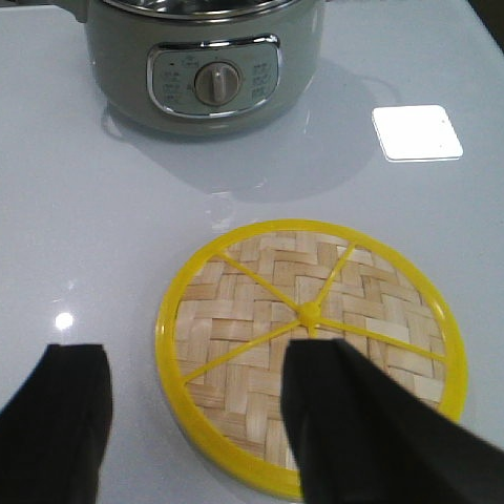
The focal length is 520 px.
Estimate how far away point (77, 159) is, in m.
0.531
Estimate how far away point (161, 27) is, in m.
0.431
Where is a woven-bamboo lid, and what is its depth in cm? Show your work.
Pixel: (274, 282)
Opposite edges: (173, 410), (429, 281)
Size in the image = sqrt((429 - 173)^2 + (410 - 281)^2) = 287 px
Actual size: about 22.0 cm
Distance from the camera = focal length * actual size / size in the image = 520 * 22.0 / 287 = 39.9 cm
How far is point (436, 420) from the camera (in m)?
0.076
